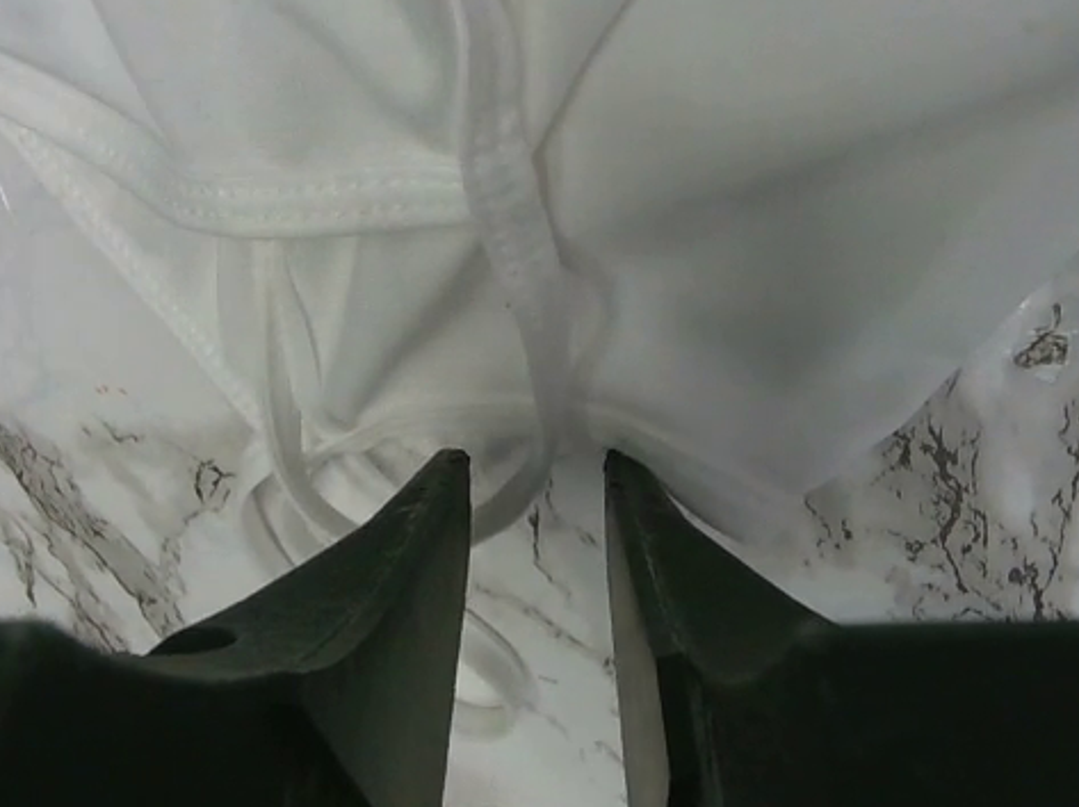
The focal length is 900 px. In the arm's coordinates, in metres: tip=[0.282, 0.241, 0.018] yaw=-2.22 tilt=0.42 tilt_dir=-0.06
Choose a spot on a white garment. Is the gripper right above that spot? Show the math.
White garment: pixel (817, 71)
Spot straight below the gripper: (537, 463)
Gap right in the image ≈ 0.037 m
Gap up in the image ≈ 0.068 m
Image right, in the arm's axes = (cos(yaw), sin(yaw)) = (cos(-2.22), sin(-2.22)) = (-0.605, -0.797)
Image up, in the arm's axes = (-sin(yaw), cos(yaw)) = (0.797, -0.605)
Move = gap right * image right + gap up * image up = 0.037 * (-0.605, -0.797) + 0.068 * (0.797, -0.605) = (0.032, -0.071) m
New position = tip + move = (0.282, 0.241) + (0.032, -0.071) = (0.314, 0.170) m
Length of the move = sqrt(0.032^2 + (-0.071)^2) = 0.078 m
Lined up (within 0.02 m)? 0.078 >= 0.02, so no
